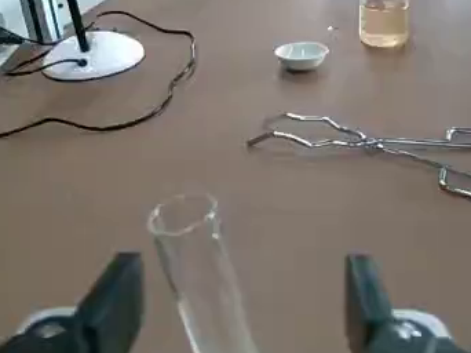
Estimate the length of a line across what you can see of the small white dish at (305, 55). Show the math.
Real span ≈ 6.2 cm
Edge pixels: (277, 56), (327, 56)
Span in pixels = 327 - 277 = 50 px
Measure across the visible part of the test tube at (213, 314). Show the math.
Real span ≈ 1.6 cm
Edge pixels: (184, 323), (242, 306)
Span in pixels = √((242 - 184)² + (323 - 306)²) = 60 px
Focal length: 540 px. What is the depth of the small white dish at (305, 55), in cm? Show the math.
Distance = focal length · real span / span in pixels = 540 · 6.2 / 50 = 67.0 cm
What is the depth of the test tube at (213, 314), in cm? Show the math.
Distance = focal length · real span / span in pixels = 540 · 1.6 / 60 = 14.4 cm
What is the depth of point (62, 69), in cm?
71.2
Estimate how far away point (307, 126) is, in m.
0.55
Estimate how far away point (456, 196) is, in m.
0.43
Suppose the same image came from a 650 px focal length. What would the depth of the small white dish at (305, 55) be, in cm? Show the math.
Distance = focal length · real span / span in pixels = 650 · 6.2 / 50 = 80.6 cm
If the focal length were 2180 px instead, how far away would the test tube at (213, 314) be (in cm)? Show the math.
Distance = focal length · real span / span in pixels = 2180 · 1.6 / 60 = 58.1 cm
